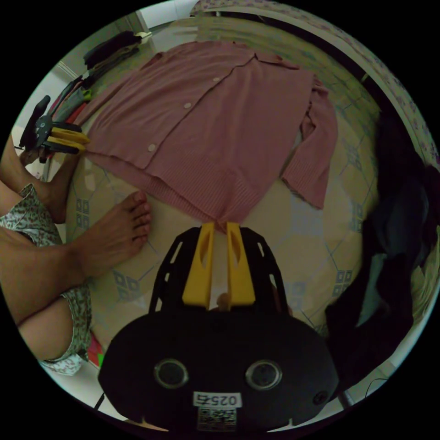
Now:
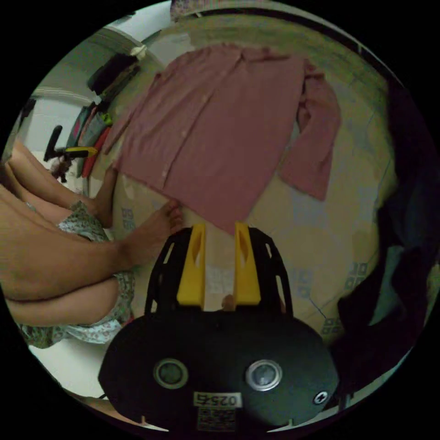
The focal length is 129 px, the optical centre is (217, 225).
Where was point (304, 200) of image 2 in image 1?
[303, 208]
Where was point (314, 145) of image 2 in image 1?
[316, 154]
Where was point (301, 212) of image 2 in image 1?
[300, 220]
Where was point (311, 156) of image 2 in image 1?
[313, 164]
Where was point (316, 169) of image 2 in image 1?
[316, 178]
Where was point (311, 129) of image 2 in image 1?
[314, 138]
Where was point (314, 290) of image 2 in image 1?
[305, 301]
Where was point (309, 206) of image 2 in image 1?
[307, 215]
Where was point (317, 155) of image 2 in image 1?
[318, 164]
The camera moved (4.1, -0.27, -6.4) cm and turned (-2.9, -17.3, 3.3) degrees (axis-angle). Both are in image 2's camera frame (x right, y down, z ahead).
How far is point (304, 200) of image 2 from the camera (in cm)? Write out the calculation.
Same point in image 1: (303, 208)
Lens distortion: too large to triangulate
Depth ≈ 20.8 cm
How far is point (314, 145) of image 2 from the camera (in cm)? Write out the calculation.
Same point in image 1: (316, 154)
Lens distortion: too large to triangulate
Depth ≈ 17.7 cm
